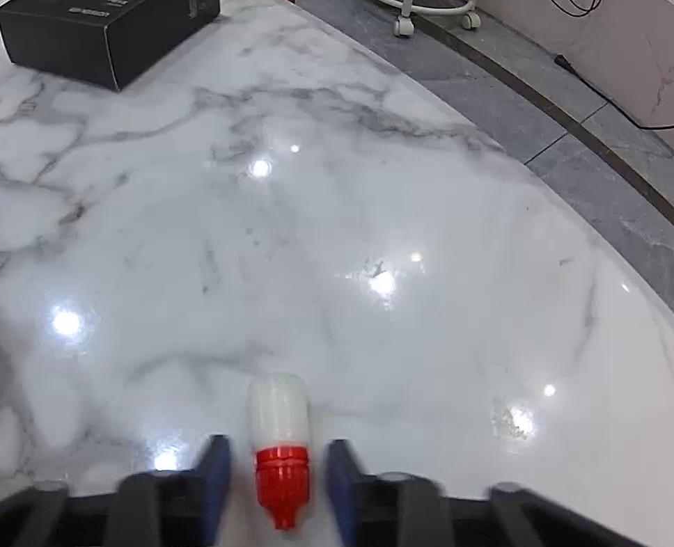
Tell me how far into the scene the surface at (x=191, y=405) sits, measured from the camera. Give it in m.
Approximately 0.169 m.
What's the length of the vector from the surface at (x=308, y=188) to the surface at (x=562, y=17) (m)?
Approximately 1.130 m.
Between the surface at (x=497, y=181) and the surface at (x=562, y=17), which is further from where the shot was taken?
The surface at (x=562, y=17).
quick q: the surface at (x=654, y=49) farther from cam than the surface at (x=442, y=385)? Reply YES or NO.
YES.
Less than 0.1 m between the lens and the surface at (x=308, y=188)? Reply YES or NO.
NO.
